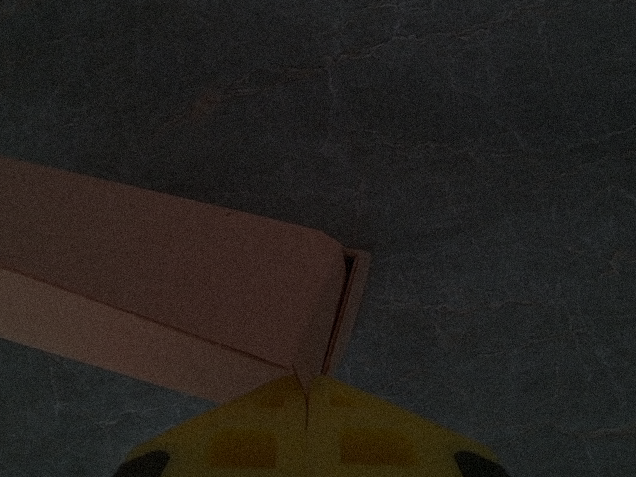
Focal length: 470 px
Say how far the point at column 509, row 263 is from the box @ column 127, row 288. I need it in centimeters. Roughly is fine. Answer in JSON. {"estimate_cm": 16}
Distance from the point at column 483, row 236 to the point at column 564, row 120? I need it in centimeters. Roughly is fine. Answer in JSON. {"estimate_cm": 6}
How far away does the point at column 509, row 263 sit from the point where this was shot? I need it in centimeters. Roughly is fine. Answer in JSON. {"estimate_cm": 20}
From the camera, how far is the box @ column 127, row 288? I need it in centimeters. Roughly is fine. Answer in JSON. {"estimate_cm": 9}
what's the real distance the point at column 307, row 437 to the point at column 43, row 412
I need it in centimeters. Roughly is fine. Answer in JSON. {"estimate_cm": 22}
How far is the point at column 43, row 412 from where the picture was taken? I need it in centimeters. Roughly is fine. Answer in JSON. {"estimate_cm": 23}
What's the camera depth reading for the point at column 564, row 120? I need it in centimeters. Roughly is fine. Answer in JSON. {"estimate_cm": 20}
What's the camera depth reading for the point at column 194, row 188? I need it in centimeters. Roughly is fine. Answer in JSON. {"estimate_cm": 22}
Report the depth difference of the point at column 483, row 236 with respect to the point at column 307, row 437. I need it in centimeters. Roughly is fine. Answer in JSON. {"estimate_cm": 13}
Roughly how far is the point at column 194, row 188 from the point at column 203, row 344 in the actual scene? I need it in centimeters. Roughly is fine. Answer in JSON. {"estimate_cm": 15}
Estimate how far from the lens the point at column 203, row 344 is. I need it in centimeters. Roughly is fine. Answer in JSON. {"estimate_cm": 9}
